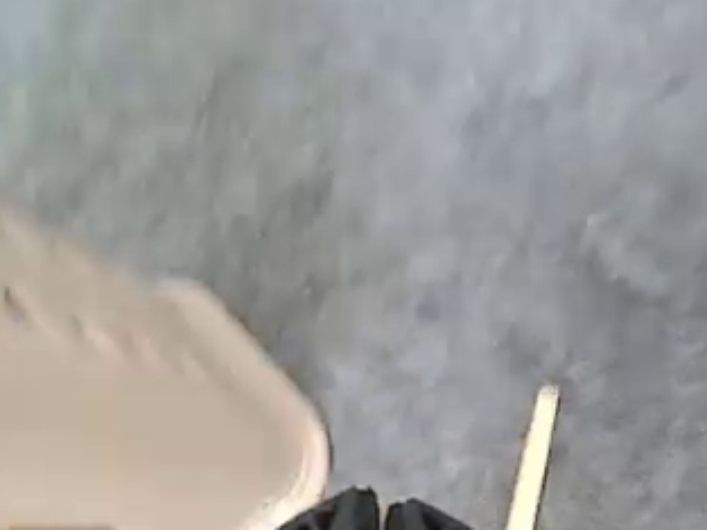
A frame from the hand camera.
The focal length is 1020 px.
Which one is deeper in the image, the surface at (407, 267) or the surface at (217, 524)? the surface at (407, 267)
Camera distance of the surface at (141, 314)? Use centimeters. 20.3 cm
Say which is nearer to the lens: the chopstick at (531, 461) or the surface at (333, 41). the chopstick at (531, 461)
